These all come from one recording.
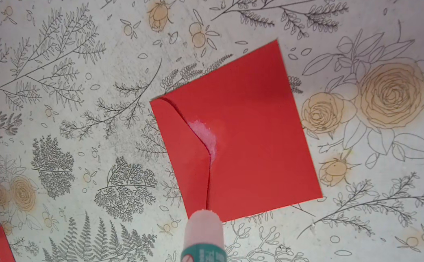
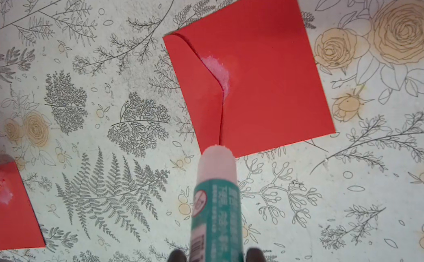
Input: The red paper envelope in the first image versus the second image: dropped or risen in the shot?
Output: dropped
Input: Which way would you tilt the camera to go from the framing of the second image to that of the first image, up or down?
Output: up
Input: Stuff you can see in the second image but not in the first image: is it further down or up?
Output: down
